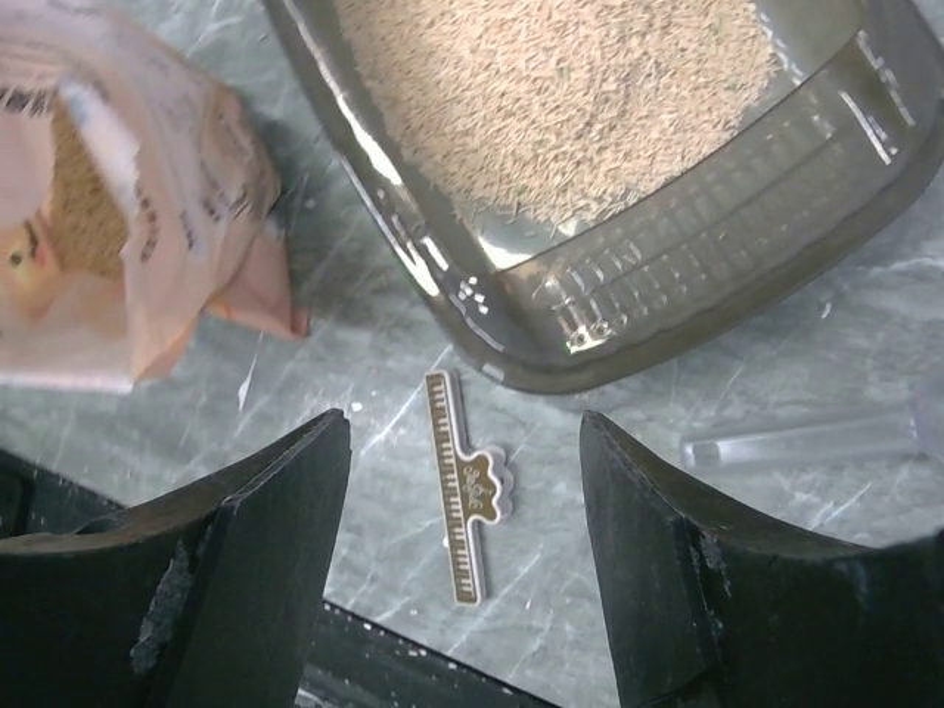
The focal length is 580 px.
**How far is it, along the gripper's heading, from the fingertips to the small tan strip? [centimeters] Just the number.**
7.7

